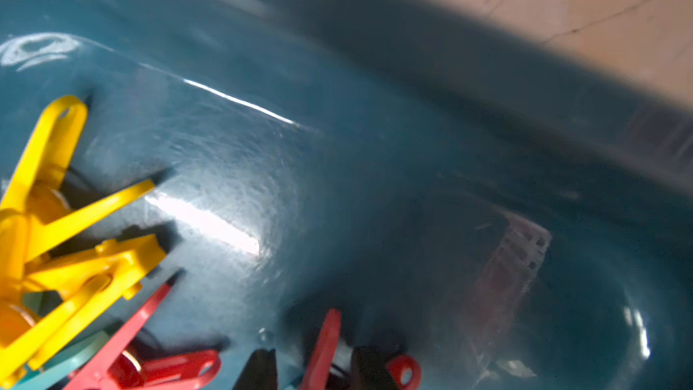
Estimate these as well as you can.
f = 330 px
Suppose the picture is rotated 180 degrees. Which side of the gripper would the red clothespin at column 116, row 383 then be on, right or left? Right.
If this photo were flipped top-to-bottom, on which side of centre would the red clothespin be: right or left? Left.
